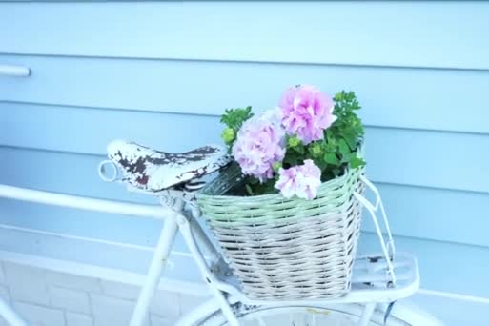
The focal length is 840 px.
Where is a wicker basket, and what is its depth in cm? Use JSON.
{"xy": [287, 237], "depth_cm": 187.3}
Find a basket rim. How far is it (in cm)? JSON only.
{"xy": [279, 195], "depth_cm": 184.0}
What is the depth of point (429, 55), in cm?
218.6
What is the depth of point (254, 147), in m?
1.855
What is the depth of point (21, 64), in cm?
263.4
